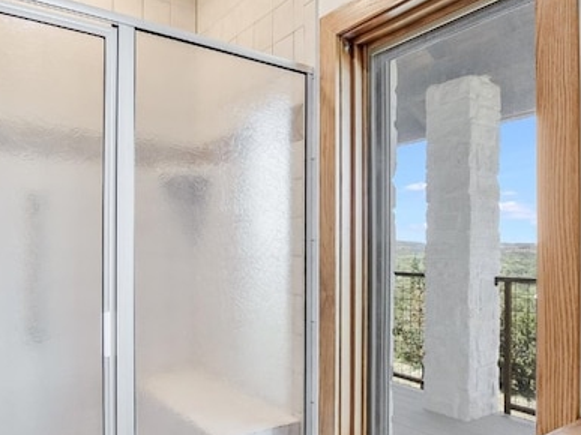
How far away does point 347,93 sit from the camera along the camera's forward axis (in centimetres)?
173

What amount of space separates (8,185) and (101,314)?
400 mm

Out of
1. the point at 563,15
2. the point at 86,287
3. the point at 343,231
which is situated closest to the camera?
the point at 563,15

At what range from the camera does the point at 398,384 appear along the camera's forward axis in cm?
167

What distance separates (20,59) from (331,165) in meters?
0.95

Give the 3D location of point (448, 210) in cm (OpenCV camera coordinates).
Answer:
(50, -2, 156)

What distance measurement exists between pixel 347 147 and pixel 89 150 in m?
0.83

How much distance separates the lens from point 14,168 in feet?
4.04

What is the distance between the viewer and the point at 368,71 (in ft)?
5.78

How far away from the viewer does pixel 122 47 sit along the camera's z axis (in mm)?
1395

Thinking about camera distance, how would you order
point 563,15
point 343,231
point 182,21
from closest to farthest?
point 563,15
point 343,231
point 182,21

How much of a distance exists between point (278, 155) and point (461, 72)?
2.08ft

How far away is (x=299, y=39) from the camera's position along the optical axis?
1.93m

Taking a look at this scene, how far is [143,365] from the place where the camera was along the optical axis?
1379mm

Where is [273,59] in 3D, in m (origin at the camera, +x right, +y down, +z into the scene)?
(-0.06, -0.53, 1.72)

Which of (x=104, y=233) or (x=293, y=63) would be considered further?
(x=293, y=63)

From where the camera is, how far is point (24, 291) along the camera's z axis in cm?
122

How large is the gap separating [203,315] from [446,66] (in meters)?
1.08

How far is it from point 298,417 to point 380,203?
807 mm

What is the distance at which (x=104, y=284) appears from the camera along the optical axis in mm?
1332

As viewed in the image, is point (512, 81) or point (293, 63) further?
point (293, 63)

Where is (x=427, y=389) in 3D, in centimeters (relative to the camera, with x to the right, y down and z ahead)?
(46, 58, 162)
